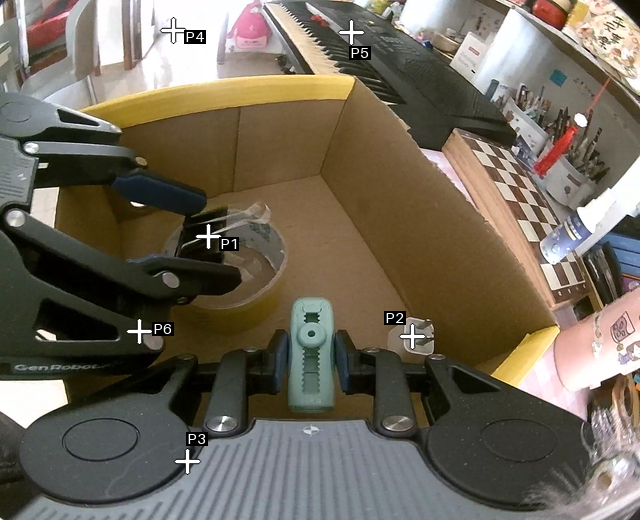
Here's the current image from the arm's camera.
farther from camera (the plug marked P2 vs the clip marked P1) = plug
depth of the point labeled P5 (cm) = 57.5
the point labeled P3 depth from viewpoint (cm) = 4.4
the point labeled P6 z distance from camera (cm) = 7.7
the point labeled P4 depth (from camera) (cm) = 193.6
